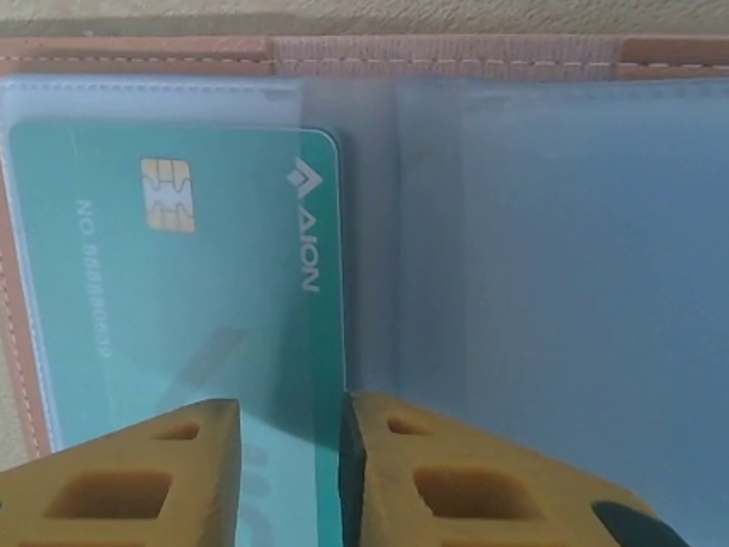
### Suppose a hand passes sideways just in front of the lens, blocking the wallet later than the teal credit card at pixel x=179, y=247. From which side, left or right, did it enter?
A) right
B) left
B)

### Dragging a cursor across the photo from the right edge to the left edge, which would it pass first, the wallet or the teal credit card at pixel x=179, y=247?
A) the teal credit card
B) the wallet
B)

